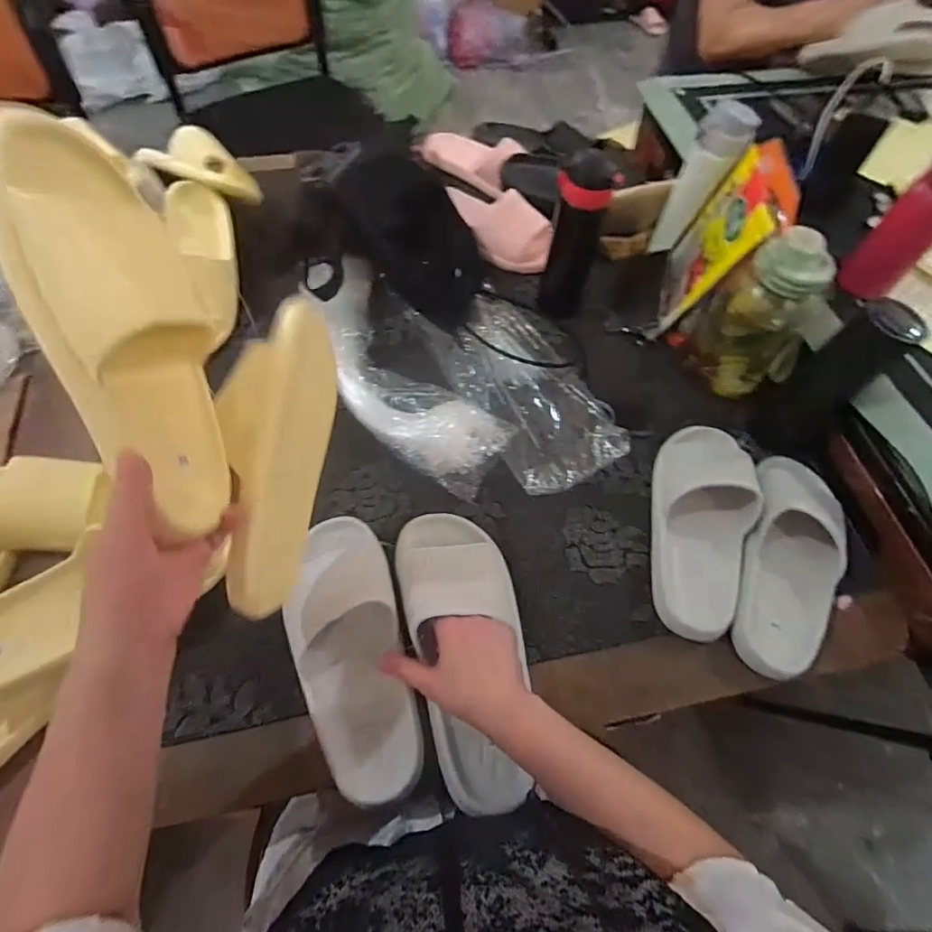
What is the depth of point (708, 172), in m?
0.72
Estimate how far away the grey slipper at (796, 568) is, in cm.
57.5
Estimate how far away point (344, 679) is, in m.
0.47
